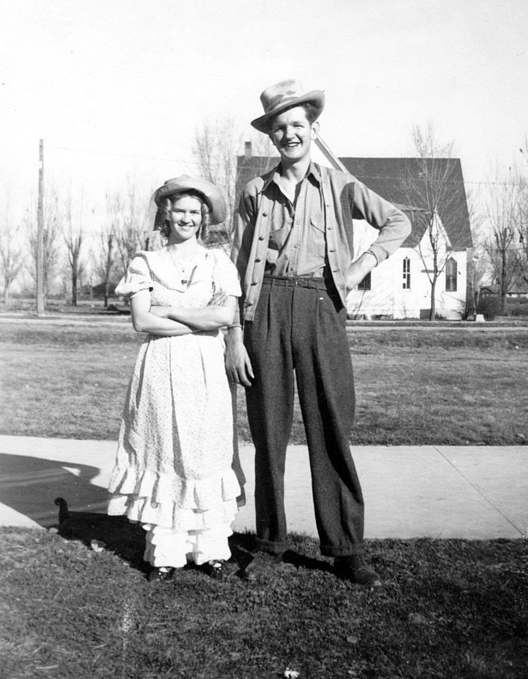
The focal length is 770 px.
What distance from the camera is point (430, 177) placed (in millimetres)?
28203

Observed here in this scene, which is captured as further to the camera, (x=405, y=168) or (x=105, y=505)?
(x=405, y=168)

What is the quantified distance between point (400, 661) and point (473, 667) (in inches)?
9.7

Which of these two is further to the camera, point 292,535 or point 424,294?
point 424,294

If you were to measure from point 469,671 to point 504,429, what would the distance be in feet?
14.9

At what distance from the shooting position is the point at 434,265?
94.4 feet

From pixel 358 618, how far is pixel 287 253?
1617mm

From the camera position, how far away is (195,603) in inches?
126

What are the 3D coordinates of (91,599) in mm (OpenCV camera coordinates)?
(-720, 1086, 3207)

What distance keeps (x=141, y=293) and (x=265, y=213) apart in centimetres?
70

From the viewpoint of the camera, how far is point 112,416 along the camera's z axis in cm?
761

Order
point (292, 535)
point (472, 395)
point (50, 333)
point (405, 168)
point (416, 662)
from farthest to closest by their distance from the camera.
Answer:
point (405, 168), point (50, 333), point (472, 395), point (292, 535), point (416, 662)

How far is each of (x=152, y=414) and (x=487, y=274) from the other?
4532cm

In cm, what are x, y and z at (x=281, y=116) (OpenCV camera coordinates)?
(8, -102, 352)

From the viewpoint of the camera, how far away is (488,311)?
30516 millimetres

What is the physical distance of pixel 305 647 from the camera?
9.20 ft

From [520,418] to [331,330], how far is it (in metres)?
4.63

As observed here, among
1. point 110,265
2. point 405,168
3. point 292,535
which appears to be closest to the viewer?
point 292,535

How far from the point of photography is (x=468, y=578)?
3.46 metres

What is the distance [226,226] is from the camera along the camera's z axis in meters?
24.0

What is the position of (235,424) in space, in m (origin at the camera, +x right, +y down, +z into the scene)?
(-0.14, 0.41, 3.73)

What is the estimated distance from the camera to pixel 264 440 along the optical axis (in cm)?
360

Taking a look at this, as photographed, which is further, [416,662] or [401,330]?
[401,330]
